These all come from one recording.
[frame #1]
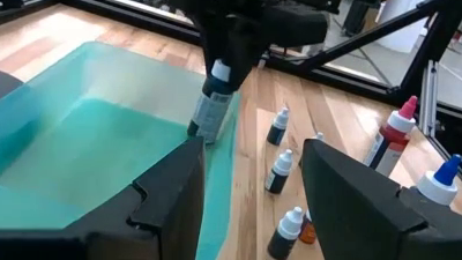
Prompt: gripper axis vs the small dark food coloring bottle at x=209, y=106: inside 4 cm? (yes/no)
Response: No.

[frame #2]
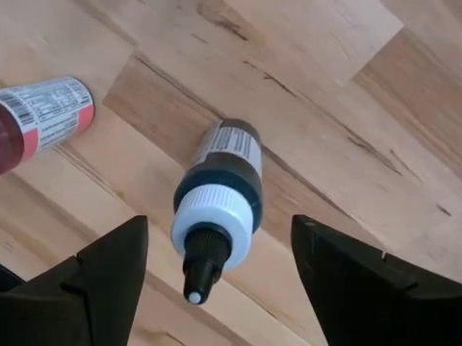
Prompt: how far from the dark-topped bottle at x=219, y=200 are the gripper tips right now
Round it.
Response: 1 cm.

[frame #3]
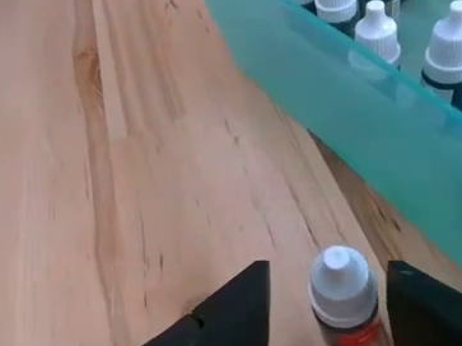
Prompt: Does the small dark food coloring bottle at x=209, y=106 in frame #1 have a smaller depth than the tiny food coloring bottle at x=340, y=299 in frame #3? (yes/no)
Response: No.

